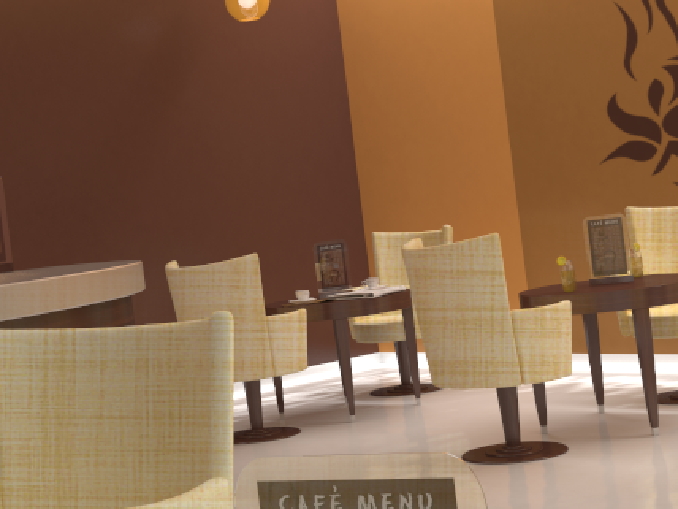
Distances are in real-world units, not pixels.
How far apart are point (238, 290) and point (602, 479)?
2.39 m

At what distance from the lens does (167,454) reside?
3.21m

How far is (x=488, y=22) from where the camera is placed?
937 centimetres

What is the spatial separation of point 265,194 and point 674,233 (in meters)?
3.13

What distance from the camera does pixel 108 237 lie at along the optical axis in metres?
8.92

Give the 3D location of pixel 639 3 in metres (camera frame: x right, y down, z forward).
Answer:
(1.77, -1.49, 8.48)

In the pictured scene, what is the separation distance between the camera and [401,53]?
10.0 metres

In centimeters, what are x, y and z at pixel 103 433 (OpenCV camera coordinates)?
(-55, 42, 328)

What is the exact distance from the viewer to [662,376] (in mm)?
8411

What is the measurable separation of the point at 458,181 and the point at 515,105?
0.74 meters

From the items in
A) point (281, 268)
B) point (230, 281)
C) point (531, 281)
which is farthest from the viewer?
point (281, 268)

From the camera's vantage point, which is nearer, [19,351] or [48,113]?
[19,351]

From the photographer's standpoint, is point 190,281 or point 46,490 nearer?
point 46,490

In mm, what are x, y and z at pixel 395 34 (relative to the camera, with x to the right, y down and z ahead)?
(397, -1570, 10034)

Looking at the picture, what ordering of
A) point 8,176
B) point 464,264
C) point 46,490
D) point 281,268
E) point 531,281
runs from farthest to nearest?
point 281,268
point 531,281
point 8,176
point 464,264
point 46,490

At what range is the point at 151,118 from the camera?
30.3ft

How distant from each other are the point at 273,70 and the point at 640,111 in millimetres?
2736

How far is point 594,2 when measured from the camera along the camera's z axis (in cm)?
871

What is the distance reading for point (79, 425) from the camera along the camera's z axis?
3288 millimetres

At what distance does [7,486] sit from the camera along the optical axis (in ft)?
10.6

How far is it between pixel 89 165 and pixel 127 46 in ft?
2.88

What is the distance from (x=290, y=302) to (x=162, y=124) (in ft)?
6.26
